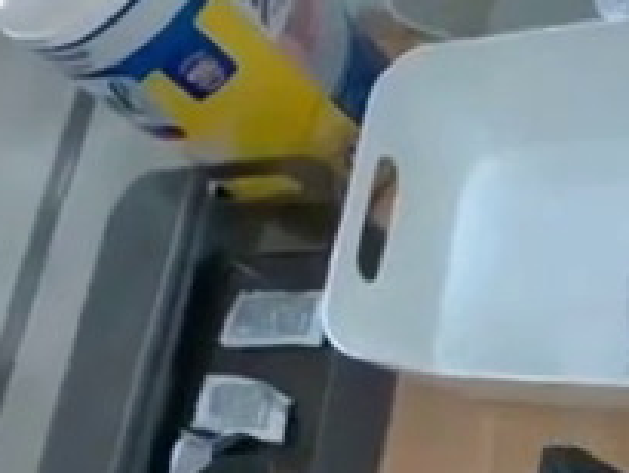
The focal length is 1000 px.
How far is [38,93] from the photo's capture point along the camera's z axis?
234.5 centimetres

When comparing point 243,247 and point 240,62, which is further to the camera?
point 243,247

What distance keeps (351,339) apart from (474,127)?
128 millimetres

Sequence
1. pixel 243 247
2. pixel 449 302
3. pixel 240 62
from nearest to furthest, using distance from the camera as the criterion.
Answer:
pixel 240 62
pixel 449 302
pixel 243 247

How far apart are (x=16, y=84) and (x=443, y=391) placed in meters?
2.151

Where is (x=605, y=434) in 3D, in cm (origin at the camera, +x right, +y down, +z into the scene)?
(11.9, 8.1, 39.7)

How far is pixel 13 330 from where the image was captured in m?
2.039

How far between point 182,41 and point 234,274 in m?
0.163

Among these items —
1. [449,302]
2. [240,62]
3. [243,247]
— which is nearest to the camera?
[240,62]

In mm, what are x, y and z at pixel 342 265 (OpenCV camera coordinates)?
(11, 12, 409)

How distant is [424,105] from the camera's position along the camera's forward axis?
446mm

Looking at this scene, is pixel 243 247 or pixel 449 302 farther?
pixel 243 247

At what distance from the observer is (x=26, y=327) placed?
2015 mm

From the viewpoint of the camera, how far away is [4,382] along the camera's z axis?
1979 mm

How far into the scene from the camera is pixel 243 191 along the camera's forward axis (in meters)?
0.493

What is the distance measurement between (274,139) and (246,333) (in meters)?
0.110

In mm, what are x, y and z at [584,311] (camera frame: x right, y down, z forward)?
(114, 32, 418)

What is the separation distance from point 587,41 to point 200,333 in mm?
250

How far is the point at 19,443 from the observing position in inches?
74.04

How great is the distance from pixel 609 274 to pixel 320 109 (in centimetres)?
14.8

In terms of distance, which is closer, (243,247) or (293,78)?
(293,78)

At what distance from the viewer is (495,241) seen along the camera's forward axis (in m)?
0.460

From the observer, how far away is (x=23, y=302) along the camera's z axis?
205.5 centimetres
